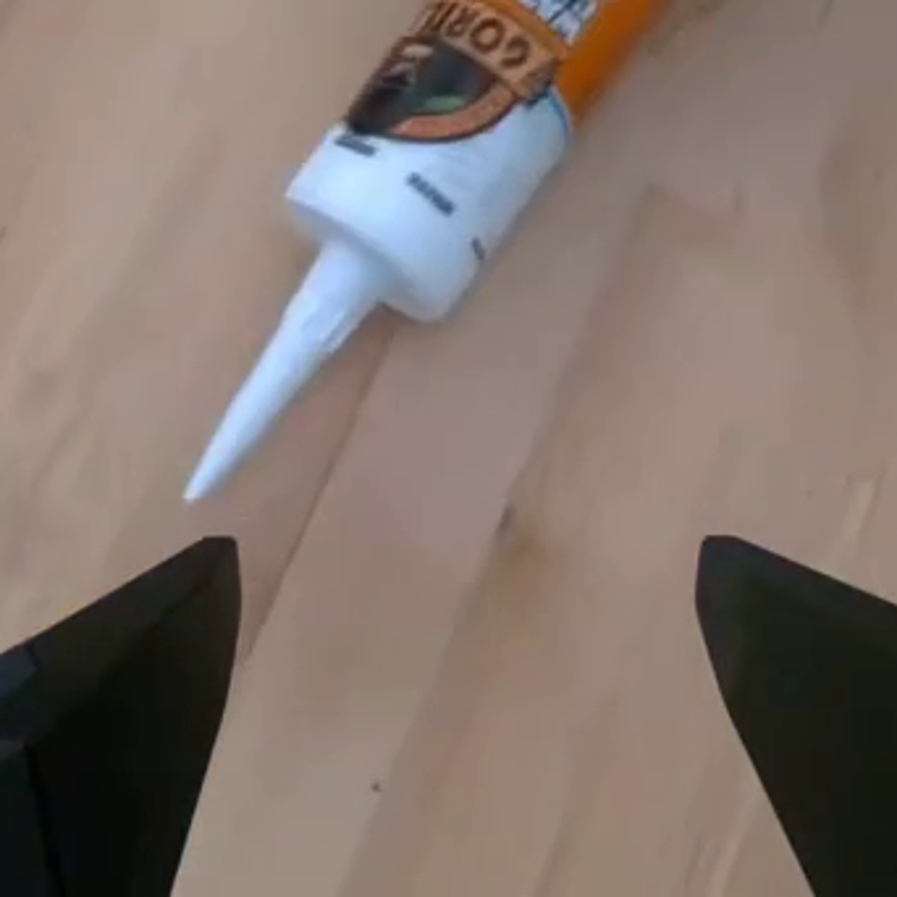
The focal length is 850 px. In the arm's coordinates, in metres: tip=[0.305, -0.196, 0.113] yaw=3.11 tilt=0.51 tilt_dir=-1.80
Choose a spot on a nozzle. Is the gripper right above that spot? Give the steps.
Nozzle: at (334, 297)
Spot straight below the gripper: (390, 573)
Error right in the image: about -0.016 m
Error up in the image: about 0.064 m
Image right, in the arm's axes = (cos(yaw), sin(yaw)) = (cos(3.11), sin(3.11)) = (-1.000, 0.032)
Image up, in the arm's axes = (-sin(yaw), cos(yaw)) = (-0.032, -1.000)
Move = error right * image right + error up * image up = -0.016 * (-1.000, 0.032) + 0.064 * (-0.032, -1.000) = (0.014, -0.065) m
Goal = tip + move = (0.305, -0.196) + (0.014, -0.065) = (0.319, -0.261) m
Distance to move = sqrt(0.014^2 + (-0.065)^2) = 0.066 m
Lined up (within 0.02 m)? 0.066 >= 0.02, so no
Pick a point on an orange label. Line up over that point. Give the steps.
Orange label: at (533, 22)
Spot straight below the gripper: (390, 573)
Error right in the image: about 0.029 m
Error up in the image: about 0.124 m
Image right, in the arm's axes = (cos(yaw), sin(yaw)) = (cos(3.11), sin(3.11)) = (-1.000, 0.032)
Image up, in the arm's axes = (-sin(yaw), cos(yaw)) = (-0.032, -1.000)
Move = error right * image right + error up * image up = 0.029 * (-1.000, 0.032) + 0.124 * (-0.032, -1.000) = (-0.033, -0.123) m
Goal = tip + move = (0.305, -0.196) + (-0.033, -0.123) = (0.272, -0.319) m
Distance to move = sqrt((-0.033)^2 + (-0.123)^2) = 0.127 m
Lined up to begin with (within 0.02 m)? 0.127 >= 0.02, so no
